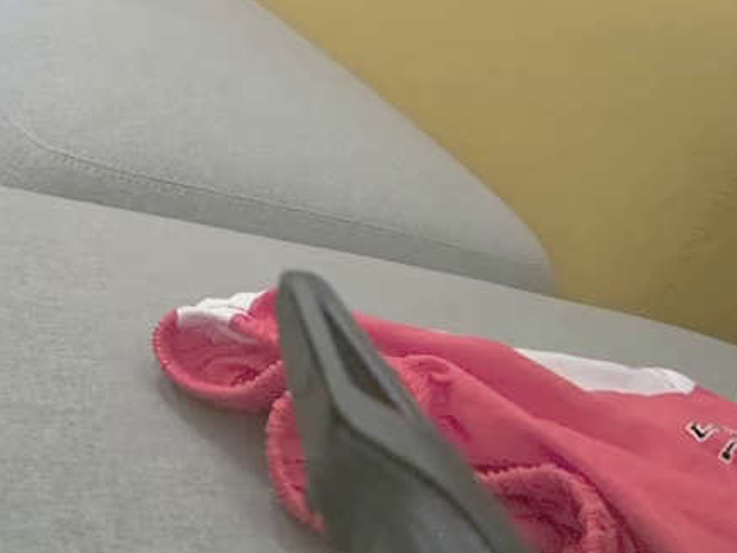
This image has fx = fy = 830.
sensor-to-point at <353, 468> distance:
9cm.
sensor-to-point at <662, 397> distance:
38cm.
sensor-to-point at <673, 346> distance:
65cm.
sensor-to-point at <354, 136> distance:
83cm.
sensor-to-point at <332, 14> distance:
135cm.
